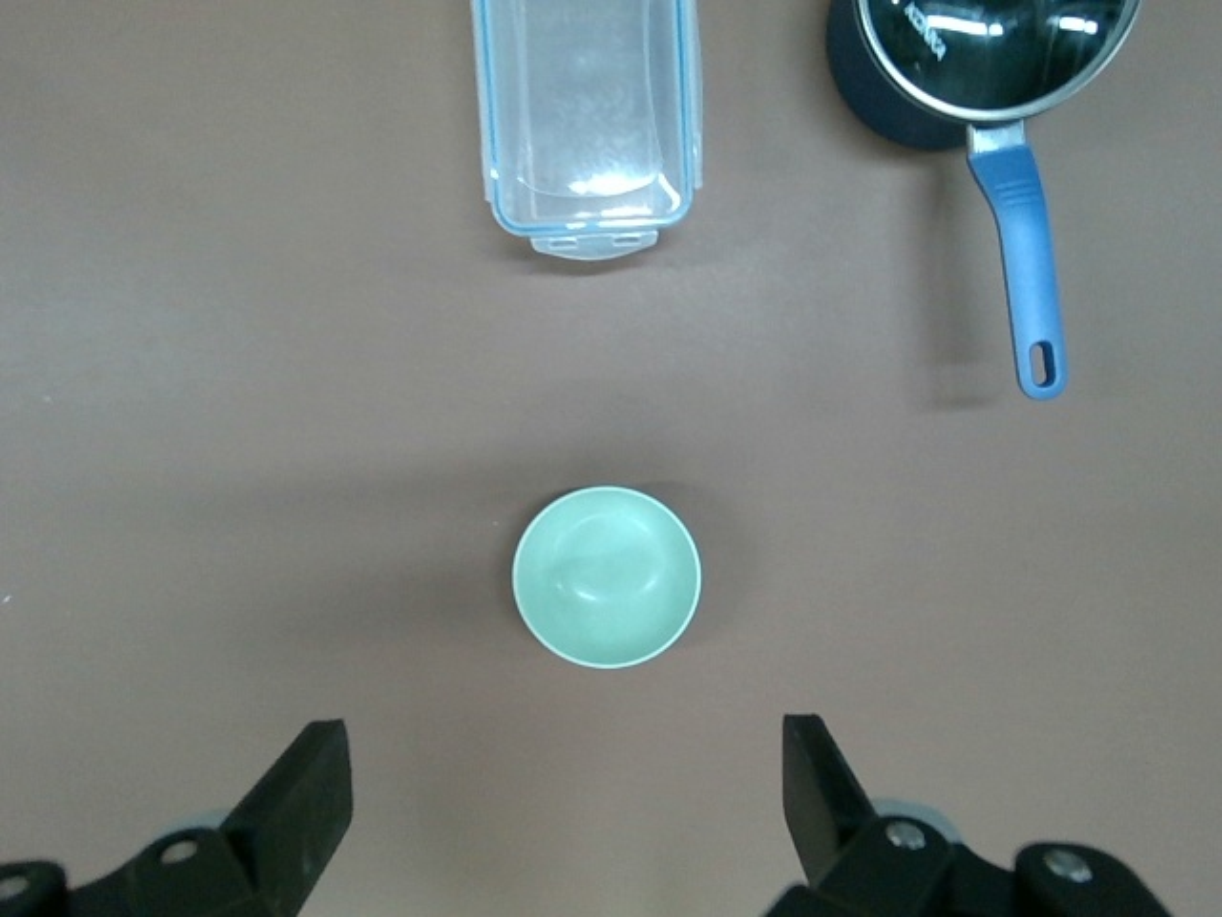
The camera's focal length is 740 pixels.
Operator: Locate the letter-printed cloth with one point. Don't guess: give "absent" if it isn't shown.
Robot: absent
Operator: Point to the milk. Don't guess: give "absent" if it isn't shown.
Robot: absent
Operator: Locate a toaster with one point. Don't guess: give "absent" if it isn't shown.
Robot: absent
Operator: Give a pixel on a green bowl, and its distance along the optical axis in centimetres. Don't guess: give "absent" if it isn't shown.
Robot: column 606, row 574, 57.5 cm
